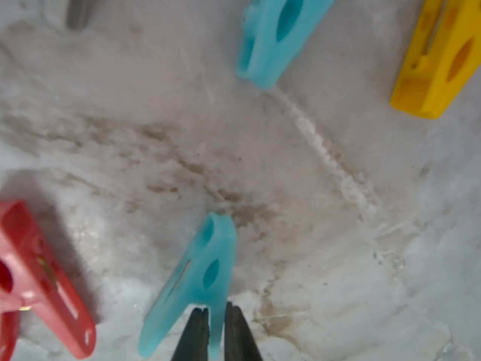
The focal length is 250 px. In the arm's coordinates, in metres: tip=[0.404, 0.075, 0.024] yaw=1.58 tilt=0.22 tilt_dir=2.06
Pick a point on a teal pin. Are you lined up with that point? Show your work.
Teal pin: at (205, 264)
Going straight down, the gripper lands at: (215, 301)
Error right in the picture ≈ -0.006 m
Error up in the picture ≈ 0.027 m
Picture right, in the arm's axes = (cos(yaw), sin(yaw)) = (cos(1.58), sin(1.58)) = (-0.009, 1.000)
Picture up, in the arm's axes = (-sin(yaw), cos(yaw)) = (-1.000, -0.009)
Move = error right * picture right + error up * picture up = -0.006 * (-0.009, 1.000) + 0.027 * (-1.000, -0.009) = (-0.027, -0.006) m
New position = tip + move = (0.404, 0.075) + (-0.027, -0.006) = (0.377, 0.069) m
Distance to move = sqrt((-0.027)^2 + (-0.006)^2) = 0.028 m
Lined up (within 0.02 m)? 0.028 >= 0.02, so no
